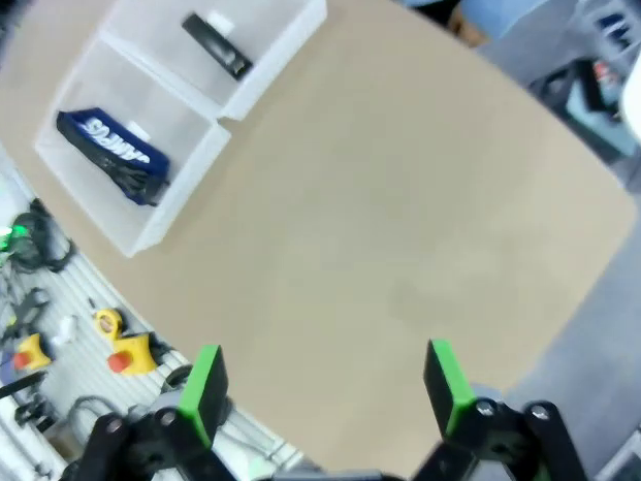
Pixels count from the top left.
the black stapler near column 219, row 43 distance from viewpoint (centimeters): 43.1
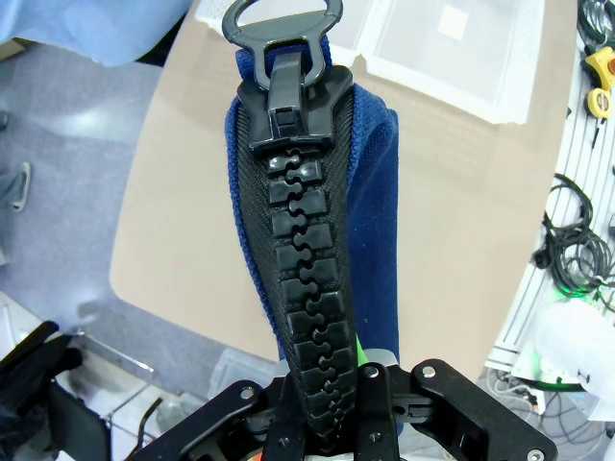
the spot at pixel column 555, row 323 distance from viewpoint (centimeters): 54.8
